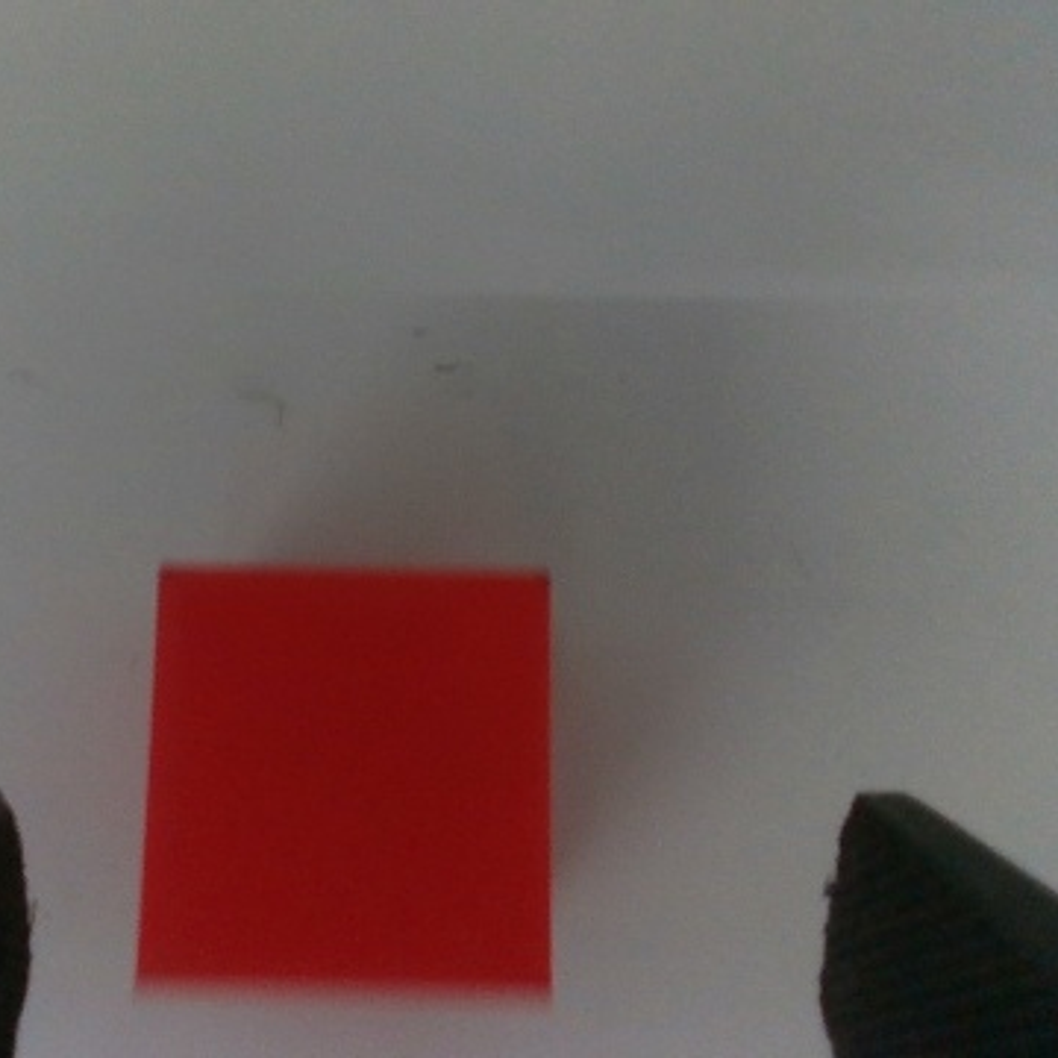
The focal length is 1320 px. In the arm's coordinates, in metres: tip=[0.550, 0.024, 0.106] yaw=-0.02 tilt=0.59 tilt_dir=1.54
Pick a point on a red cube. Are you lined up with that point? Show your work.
Red cube: pixel (348, 739)
Spot straight below the gripper: (405, 886)
Gap right in the image ~ -0.006 m
Gap up in the image ~ 0.017 m
Image right, in the arm's axes = (cos(yaw), sin(yaw)) = (cos(-0.02), sin(-0.02)) = (1.000, -0.020)
Image up, in the arm's axes = (-sin(yaw), cos(yaw)) = (0.020, 1.000)
Move = gap right * image right + gap up * image up = -0.006 * (1.000, -0.020) + 0.017 * (0.020, 1.000) = (-0.006, 0.017) m
Goal = tip + move = (0.550, 0.024) + (-0.006, 0.017) = (0.544, 0.041) m
Length of the move = sqrt((-0.006)**2 + 0.017**2) = 0.018 m
Lined up (within 0.02 m)? 0.018 < 0.02, so yes
